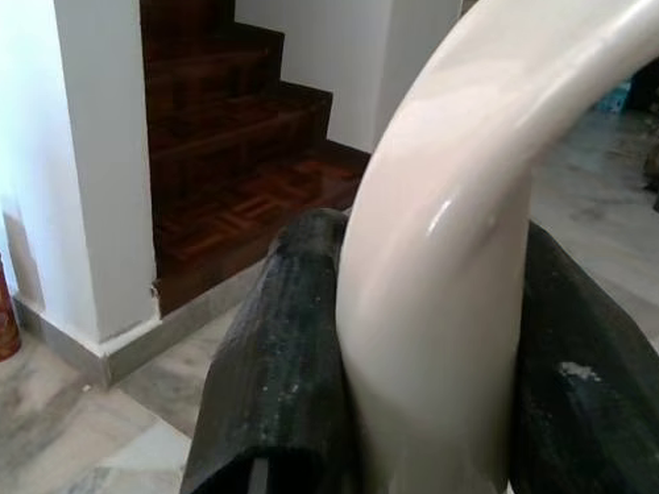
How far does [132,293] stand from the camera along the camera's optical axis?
1.057m

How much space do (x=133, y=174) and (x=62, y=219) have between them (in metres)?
0.151

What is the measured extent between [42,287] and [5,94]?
394mm

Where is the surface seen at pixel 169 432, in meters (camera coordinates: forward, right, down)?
(1.000, -0.294, 0.341)

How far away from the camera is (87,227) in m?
0.922

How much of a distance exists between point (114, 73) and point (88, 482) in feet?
2.230

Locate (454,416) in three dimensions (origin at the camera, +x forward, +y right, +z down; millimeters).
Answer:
(59, 14, 19)

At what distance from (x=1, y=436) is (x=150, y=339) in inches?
11.67

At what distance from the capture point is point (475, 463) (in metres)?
0.063

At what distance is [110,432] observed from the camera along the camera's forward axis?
990 mm

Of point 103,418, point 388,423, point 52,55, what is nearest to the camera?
point 388,423

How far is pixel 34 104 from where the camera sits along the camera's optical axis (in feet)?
2.874

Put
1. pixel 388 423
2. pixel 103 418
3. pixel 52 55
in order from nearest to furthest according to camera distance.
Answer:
1. pixel 388 423
2. pixel 52 55
3. pixel 103 418

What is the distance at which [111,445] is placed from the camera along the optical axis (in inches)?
38.10

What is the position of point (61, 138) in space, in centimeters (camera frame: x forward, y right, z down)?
(86.9, -44.0, -17.8)

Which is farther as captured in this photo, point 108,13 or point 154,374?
point 154,374

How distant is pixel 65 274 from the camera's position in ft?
3.359

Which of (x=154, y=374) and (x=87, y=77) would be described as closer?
(x=87, y=77)

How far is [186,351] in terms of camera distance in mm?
1184

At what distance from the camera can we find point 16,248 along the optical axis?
43.47 inches

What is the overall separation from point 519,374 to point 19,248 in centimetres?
122.7

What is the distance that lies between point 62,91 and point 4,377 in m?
0.605

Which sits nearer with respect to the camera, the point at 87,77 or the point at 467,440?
the point at 467,440
